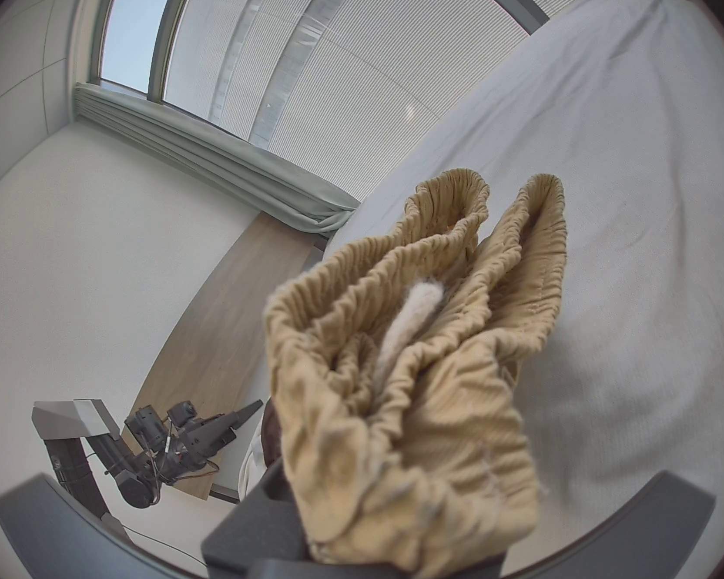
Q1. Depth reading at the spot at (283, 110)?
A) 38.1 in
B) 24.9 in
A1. A

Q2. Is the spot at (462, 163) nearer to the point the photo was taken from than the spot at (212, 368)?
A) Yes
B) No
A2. A

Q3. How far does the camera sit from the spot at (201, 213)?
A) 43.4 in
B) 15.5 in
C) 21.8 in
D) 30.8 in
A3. A

